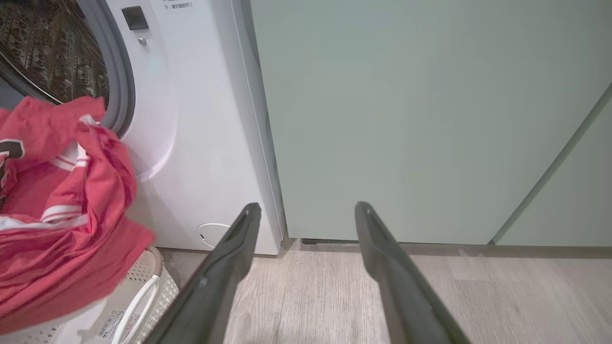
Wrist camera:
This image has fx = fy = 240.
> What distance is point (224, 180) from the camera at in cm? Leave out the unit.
39.2
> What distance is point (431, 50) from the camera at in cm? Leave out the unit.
24.9
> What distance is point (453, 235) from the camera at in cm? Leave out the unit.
46.9
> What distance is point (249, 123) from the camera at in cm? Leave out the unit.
32.5
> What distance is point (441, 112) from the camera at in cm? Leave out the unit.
29.7
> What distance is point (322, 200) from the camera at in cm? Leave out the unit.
42.5
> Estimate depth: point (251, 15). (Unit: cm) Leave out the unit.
24.9
